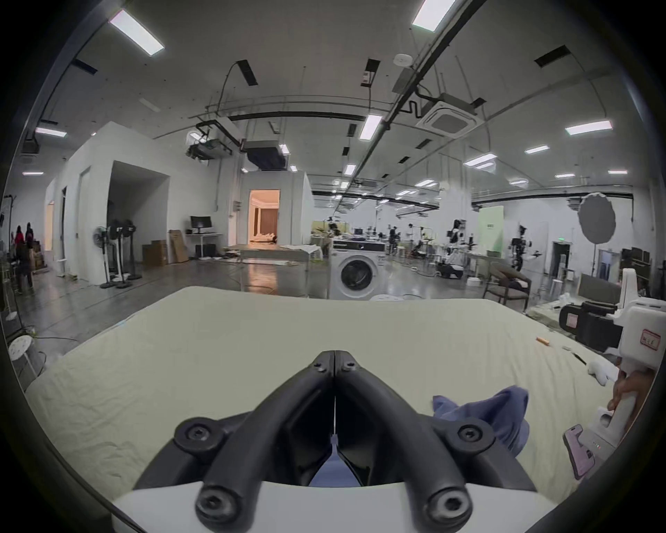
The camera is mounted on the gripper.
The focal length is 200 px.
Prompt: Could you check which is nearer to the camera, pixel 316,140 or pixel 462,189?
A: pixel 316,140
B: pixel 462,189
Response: B

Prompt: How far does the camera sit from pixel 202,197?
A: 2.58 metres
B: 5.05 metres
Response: B

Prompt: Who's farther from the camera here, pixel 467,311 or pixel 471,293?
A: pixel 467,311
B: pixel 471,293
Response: B

